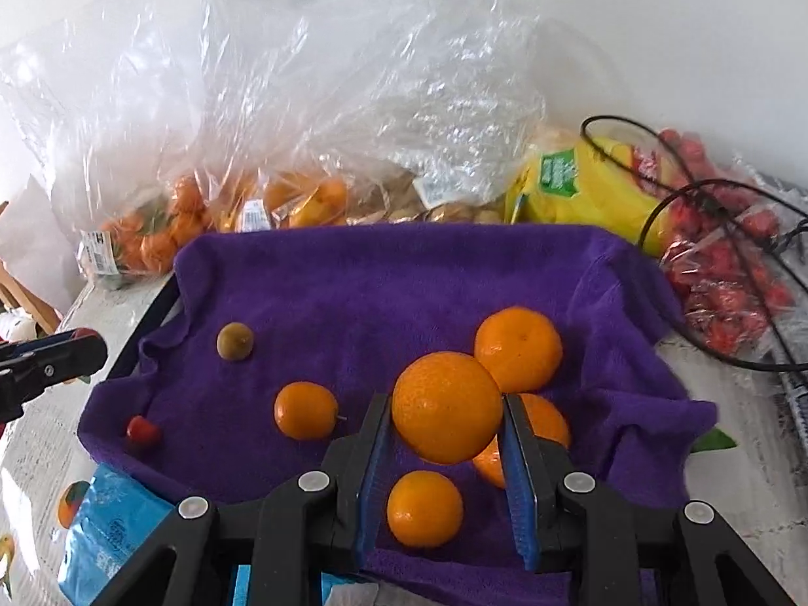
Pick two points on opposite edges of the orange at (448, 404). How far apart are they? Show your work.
True span: about 3.0 cm
Opposite edges: (408, 445), (485, 368)
Span in the image = sqrt((485 - 408)^2 + (445 - 368)^2) = 109 px
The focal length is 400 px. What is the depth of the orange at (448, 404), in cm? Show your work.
Distance from the camera = focal length * true span / span in the image = 400 * 3.0 / 109 = 11.0 cm
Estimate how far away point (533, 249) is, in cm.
25.5
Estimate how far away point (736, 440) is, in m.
0.167
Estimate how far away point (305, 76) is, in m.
0.244
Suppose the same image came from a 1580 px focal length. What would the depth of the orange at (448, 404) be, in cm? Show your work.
Distance from the camera = focal length * true span / span in the image = 1580 * 3.0 / 109 = 43.5 cm
